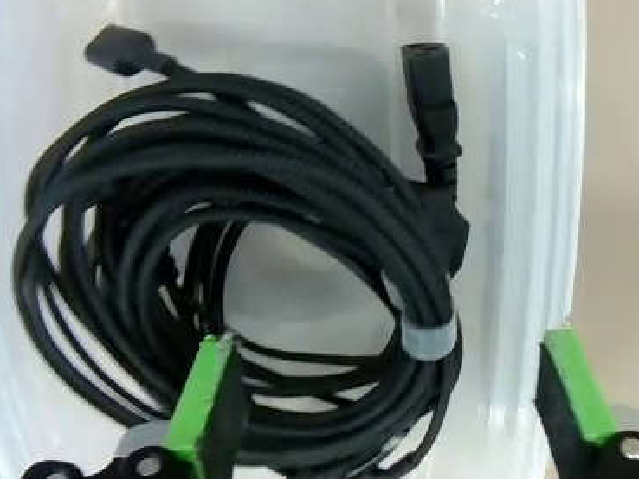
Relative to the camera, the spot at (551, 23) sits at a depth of 0.138 meters.
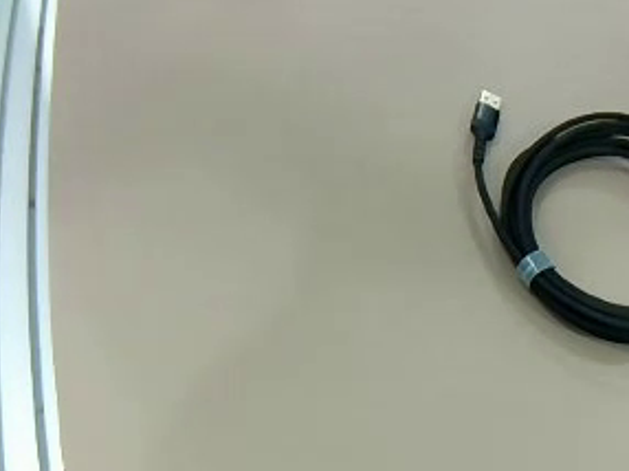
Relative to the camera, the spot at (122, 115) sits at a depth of 0.440 meters.
